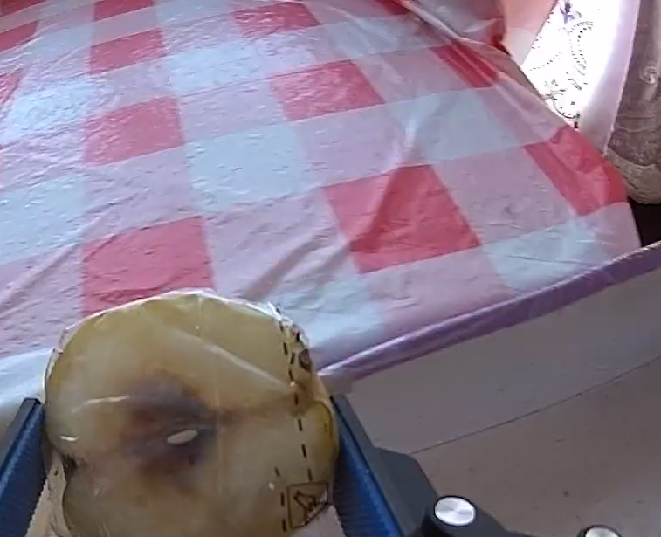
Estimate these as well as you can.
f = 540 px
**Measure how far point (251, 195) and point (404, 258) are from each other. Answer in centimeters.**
7.7

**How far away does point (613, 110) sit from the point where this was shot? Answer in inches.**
39.9

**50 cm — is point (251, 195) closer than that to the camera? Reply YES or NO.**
YES

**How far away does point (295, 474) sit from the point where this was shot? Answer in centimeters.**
9.7

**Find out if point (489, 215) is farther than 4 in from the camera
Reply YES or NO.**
YES

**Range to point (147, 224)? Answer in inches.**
9.2

